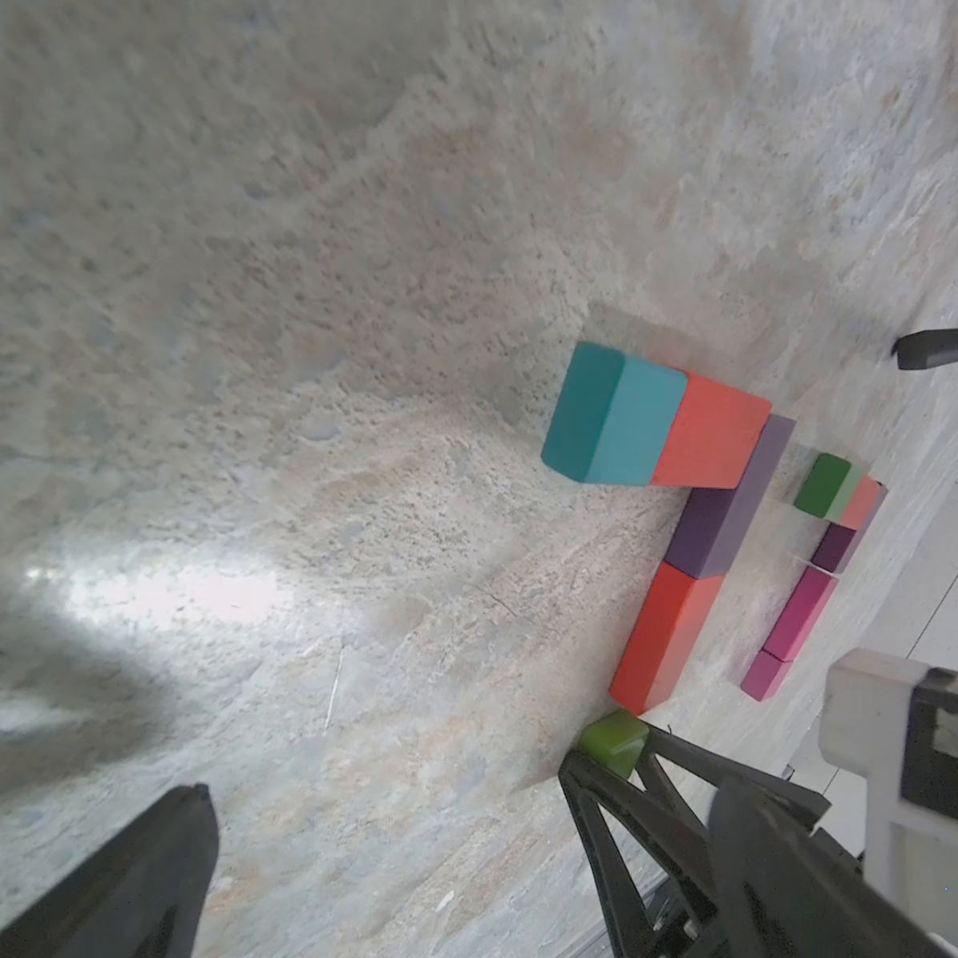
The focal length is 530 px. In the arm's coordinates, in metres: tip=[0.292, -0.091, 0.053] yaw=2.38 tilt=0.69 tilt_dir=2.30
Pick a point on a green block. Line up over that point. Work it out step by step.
Green block: at (616, 736)
Spot straight below the gripper: (352, 665)
Offset right in the picture ≈ 0.105 m
Offset up in the picture ≈ -0.099 m
Picture right, in the arm's axes = (cos(yaw), sin(yaw)) = (cos(2.38), sin(2.38)) = (-0.724, 0.690)
Picture up, in the arm's axes = (-sin(yaw), cos(yaw)) = (-0.690, -0.724)
Move = offset right × picture right + offset up × picture up = 0.105 × (-0.724, 0.690) + (-0.099) × (-0.690, -0.724) = (-0.008, 0.144) m
Goal = tip + move = (0.292, -0.091) + (-0.008, 0.144) = (0.284, 0.053) m
Distance to move = √((-0.008)² + 0.144²) = 0.144 m
Lined up before moving (within 0.02 m)? 0.144 ≥ 0.02, so no
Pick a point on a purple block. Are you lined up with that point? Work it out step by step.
Purple block: at (718, 513)
Spot straight below the gripper: (352, 665)
Offset right in the picture ≈ 0.136 m
Offset up in the picture ≈ -0.006 m (measured parallel to the ground, though from here the point appears above the landing spot)
Picture right, in the arm's axes = (cos(yaw), sin(yaw)) = (cos(2.38), sin(2.38)) = (-0.724, 0.690)
Picture up, in the arm's axes = (-sin(yaw), cos(yaw)) = (-0.690, -0.724)
Move = offset right × picture right + offset up × picture up = 0.136 × (-0.724, 0.690) + (-0.006) × (-0.690, -0.724) = (-0.094, 0.098) m
Goal = tip + move = (0.292, -0.091) + (-0.094, 0.098) = (0.198, 0.007) m
Distance to move = √((-0.094)² + 0.098²) = 0.136 m
Lined up (within 0.02 m)? 0.136 ≥ 0.02, so no
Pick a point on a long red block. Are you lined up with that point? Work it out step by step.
Long red block: at (680, 596)
Spot straight below the gripper: (352, 665)
Offset right in the picture ≈ 0.125 m
Offset up in the picture ≈ -0.037 m (measured parallel to the ground, though from here the point appears above the landing spot)
Picture right, in the arm's axes = (cos(yaw), sin(yaw)) = (cos(2.38), sin(2.38)) = (-0.724, 0.690)
Picture up, in the arm's axes = (-sin(yaw), cos(yaw)) = (-0.690, -0.724)
Move = offset right × picture right + offset up × picture up = 0.125 × (-0.724, 0.690) + (-0.037) × (-0.690, -0.724) = (-0.065, 0.113) m
Goal = tip + move = (0.292, -0.091) + (-0.065, 0.113) = (0.227, 0.022) m
Distance to move = √((-0.065)² + 0.113²) = 0.130 m
Lined up (within 0.02 m)? 0.130 ≥ 0.02, so no
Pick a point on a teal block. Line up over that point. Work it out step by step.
Teal block: at (622, 393)
Spot straight below the gripper: (352, 665)
Offset right in the picture ≈ 0.066 m
Offset up in the picture ≈ 0.051 m
Picture right, in the arm's axes = (cos(yaw), sin(yaw)) = (cos(2.38), sin(2.38)) = (-0.724, 0.690)
Picture up, in the arm's axes = (-sin(yaw), cos(yaw)) = (-0.690, -0.724)
Move = offset right × picture right + offset up × picture up = 0.066 × (-0.724, 0.690) + 0.051 × (-0.690, -0.724) = (-0.083, 0.009) m
Goal = tip + move = (0.292, -0.091) + (-0.083, 0.009) = (0.209, -0.082) m
Distance to move = √((-0.083)² + 0.009²) = 0.083 m
Lined up before moving (within 0.02 m)? 0.083 ≥ 0.02, so no
